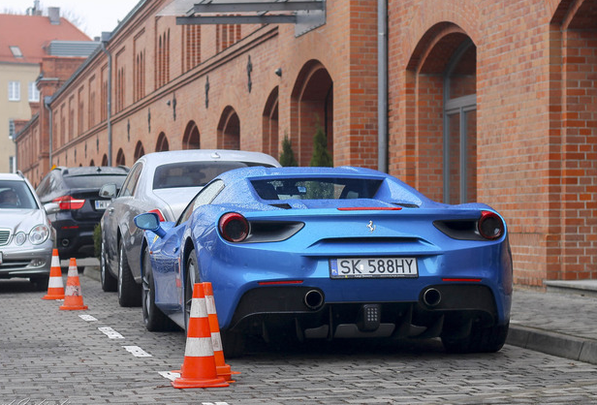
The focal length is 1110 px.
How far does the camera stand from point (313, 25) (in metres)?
18.4

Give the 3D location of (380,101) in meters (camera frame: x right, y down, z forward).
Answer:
(1.22, -1.51, 16.51)

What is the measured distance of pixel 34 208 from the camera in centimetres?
1453

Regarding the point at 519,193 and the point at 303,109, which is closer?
the point at 519,193

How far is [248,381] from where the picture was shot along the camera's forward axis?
21.1 feet

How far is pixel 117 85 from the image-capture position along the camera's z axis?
45.9 meters

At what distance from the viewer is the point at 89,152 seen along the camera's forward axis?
5469 centimetres

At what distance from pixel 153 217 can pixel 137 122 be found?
31697mm

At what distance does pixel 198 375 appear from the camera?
6173mm

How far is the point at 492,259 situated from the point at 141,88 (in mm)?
34462

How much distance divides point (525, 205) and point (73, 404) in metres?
7.78

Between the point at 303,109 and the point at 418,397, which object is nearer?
the point at 418,397

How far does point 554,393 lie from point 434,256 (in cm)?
123

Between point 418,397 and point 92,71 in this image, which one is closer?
point 418,397

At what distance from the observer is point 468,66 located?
15660mm

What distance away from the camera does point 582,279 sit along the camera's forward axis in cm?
1193

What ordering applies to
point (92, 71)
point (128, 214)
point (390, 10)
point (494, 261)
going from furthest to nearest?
point (92, 71)
point (390, 10)
point (128, 214)
point (494, 261)

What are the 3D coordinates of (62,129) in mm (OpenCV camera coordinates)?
(-14778, -4582, 69543)

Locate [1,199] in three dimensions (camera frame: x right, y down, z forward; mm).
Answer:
(-3956, -45, 14792)

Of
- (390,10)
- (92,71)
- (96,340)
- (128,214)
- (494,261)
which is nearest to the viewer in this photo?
(494,261)

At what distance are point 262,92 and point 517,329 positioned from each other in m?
15.0

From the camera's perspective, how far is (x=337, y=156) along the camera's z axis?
57.9 feet

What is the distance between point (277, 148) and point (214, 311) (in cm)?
1635
